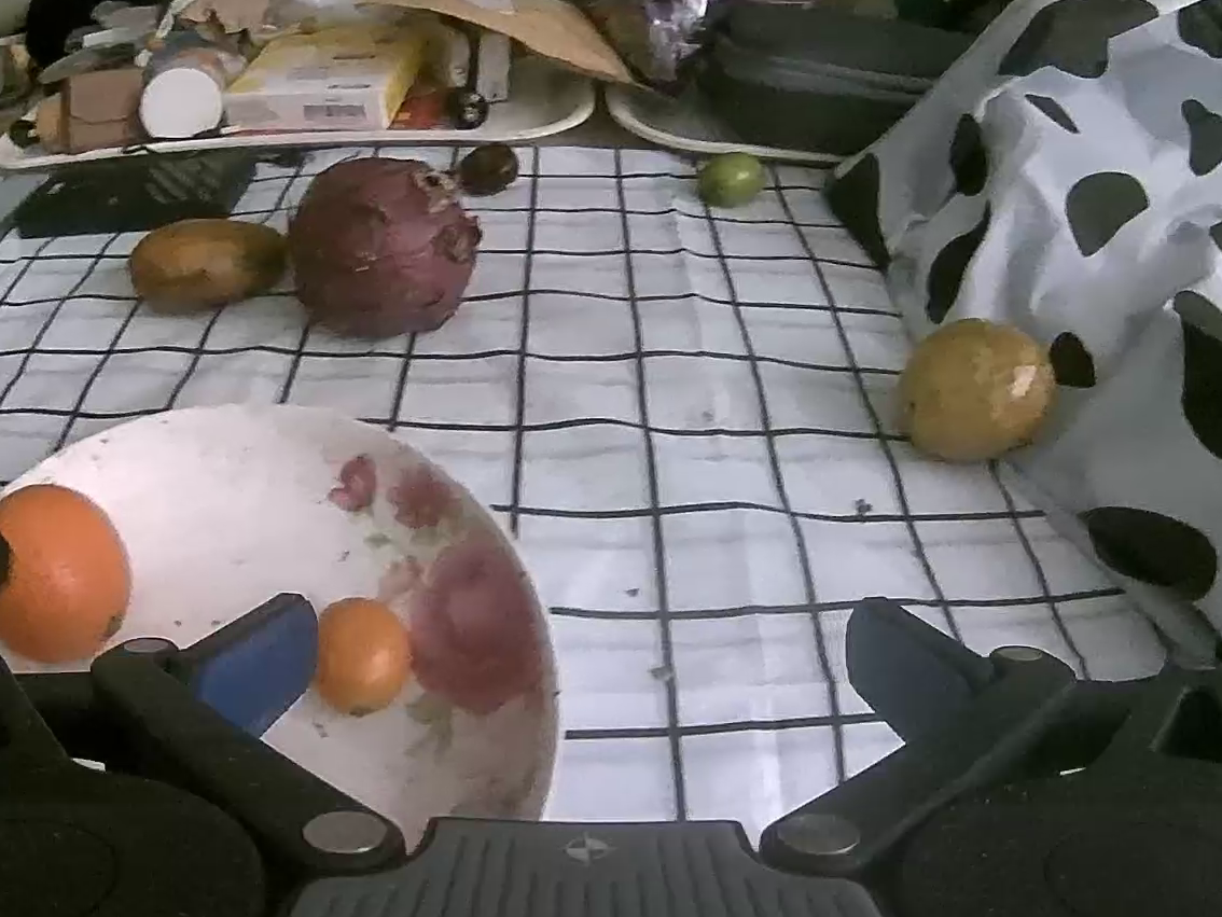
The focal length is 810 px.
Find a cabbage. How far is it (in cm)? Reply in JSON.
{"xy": [384, 245], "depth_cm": 28.5}
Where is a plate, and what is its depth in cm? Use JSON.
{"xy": [486, 746], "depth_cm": 19.3}
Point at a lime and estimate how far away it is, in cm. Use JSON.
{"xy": [731, 179], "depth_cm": 41.5}
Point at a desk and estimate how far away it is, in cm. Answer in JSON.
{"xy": [703, 412], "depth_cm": 30.7}
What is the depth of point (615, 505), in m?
0.272
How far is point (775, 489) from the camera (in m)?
0.280
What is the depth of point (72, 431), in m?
0.280
